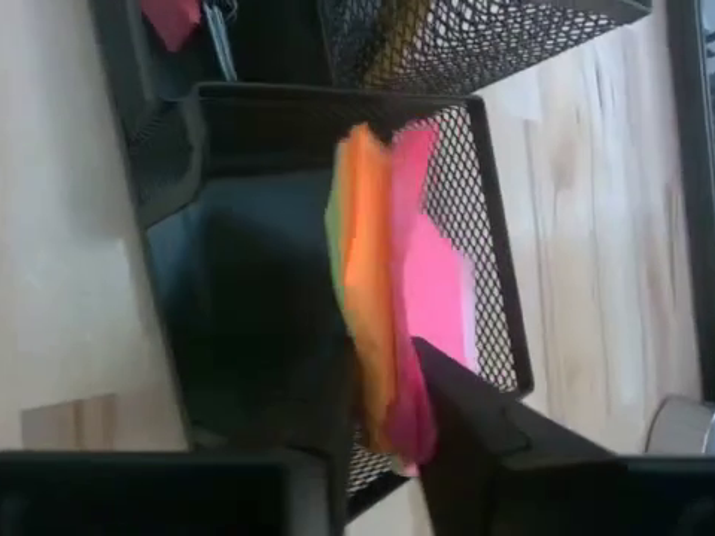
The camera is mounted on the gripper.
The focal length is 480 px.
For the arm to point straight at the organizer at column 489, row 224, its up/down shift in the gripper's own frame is 1.4 centimeters up.
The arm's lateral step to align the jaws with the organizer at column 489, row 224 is 4.1 centimeters right.
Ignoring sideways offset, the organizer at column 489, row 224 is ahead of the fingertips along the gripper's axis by 6.0 centimeters.
